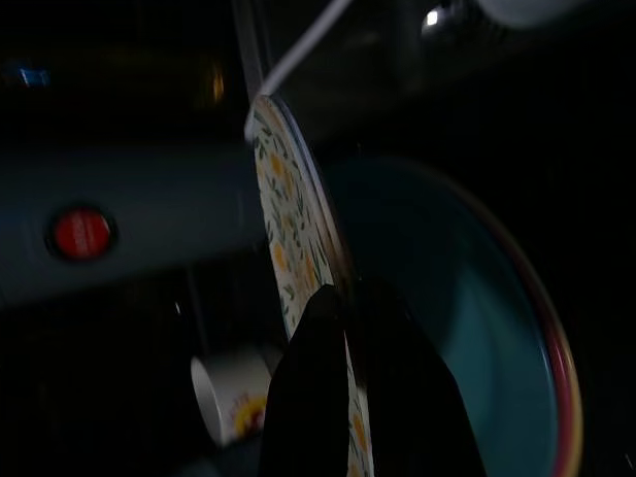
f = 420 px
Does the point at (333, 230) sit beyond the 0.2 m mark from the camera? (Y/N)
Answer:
N.
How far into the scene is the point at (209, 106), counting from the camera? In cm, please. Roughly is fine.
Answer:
45 cm.
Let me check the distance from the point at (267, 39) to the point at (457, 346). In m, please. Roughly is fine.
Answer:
That's roughly 0.37 m.
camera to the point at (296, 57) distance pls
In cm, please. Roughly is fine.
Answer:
Depth: 42 cm.
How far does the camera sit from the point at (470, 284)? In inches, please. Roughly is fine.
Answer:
Somewhere near 7 in.
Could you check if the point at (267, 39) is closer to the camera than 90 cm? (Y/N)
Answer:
Y.
